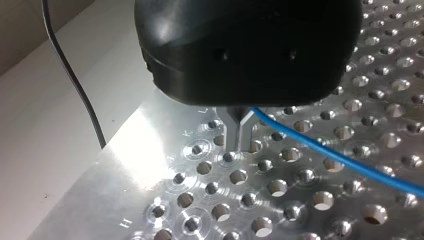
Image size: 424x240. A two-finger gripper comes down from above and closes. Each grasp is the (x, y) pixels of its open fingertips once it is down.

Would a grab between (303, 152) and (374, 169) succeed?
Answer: No

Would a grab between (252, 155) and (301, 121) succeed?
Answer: Yes

